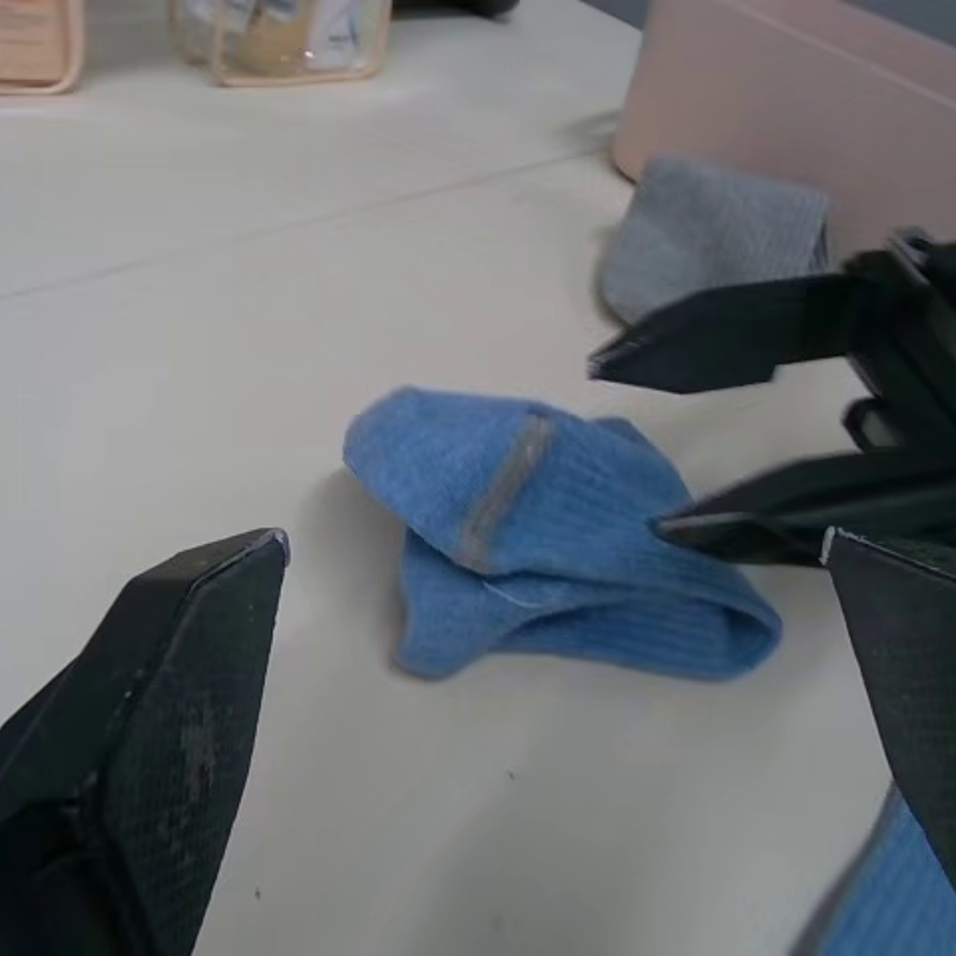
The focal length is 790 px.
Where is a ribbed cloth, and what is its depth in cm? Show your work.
Location: (524, 502)
Opposite edges: (562, 413), (562, 654)
Size in pixels = 654 - 413 = 241 px
True size ~ 6.0 cm
Depth = focal length * true size / size in pixels = 790 * 6.0 / 241 = 19.7 cm
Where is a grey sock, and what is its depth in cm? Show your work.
Location: (708, 228)
Opposite edges: (609, 249), (817, 193)
Size in pixels = sqrt((817 - 609)**2 + (249 - 193)**2) = 215 px
True size ~ 9.2 cm
Depth = focal length * true size / size in pixels = 790 * 9.2 / 215 = 33.8 cm
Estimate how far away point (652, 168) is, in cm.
34.8
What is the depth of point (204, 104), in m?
0.384
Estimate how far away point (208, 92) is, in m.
0.395
